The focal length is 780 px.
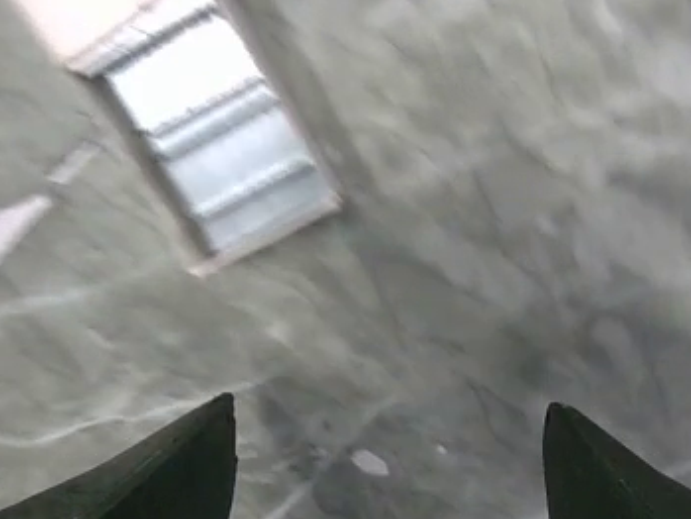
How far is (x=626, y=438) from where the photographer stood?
0.155 m

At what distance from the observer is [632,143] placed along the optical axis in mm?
140

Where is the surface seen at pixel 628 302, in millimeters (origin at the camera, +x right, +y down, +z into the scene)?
(55, 8, 148)

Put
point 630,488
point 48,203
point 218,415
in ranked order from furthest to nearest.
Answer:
point 48,203 → point 218,415 → point 630,488

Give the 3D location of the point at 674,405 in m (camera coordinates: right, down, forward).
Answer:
(0.067, 0.030, 0.152)

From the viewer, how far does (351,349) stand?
0.519ft

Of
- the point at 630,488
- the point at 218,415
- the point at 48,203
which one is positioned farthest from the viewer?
the point at 48,203

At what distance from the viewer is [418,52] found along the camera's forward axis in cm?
14.2

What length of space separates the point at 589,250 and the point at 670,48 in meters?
0.038

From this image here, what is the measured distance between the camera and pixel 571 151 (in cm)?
14.2

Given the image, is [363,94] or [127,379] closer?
[363,94]

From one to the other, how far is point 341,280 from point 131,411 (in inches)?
2.15

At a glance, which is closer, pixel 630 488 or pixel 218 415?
pixel 630 488

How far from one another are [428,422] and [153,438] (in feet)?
0.198

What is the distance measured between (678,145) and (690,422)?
0.186 ft

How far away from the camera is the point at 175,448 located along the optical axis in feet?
0.381

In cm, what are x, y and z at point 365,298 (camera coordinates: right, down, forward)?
(0.4, 0.8, 15.5)

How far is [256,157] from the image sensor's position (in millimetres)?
150

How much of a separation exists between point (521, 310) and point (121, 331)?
0.082 meters

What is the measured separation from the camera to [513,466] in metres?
0.160

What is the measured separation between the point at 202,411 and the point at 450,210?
0.192 feet

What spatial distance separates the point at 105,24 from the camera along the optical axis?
133 millimetres
